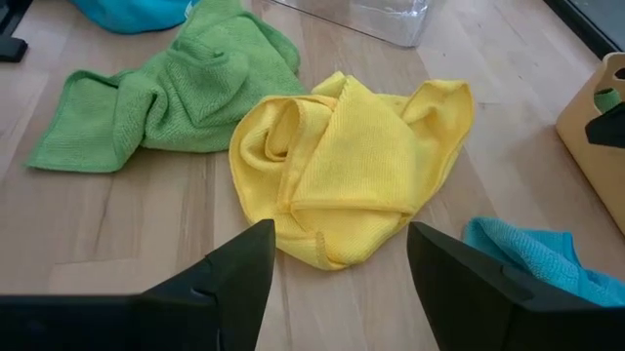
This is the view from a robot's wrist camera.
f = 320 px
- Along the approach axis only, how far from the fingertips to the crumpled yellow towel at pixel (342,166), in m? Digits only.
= 0.111
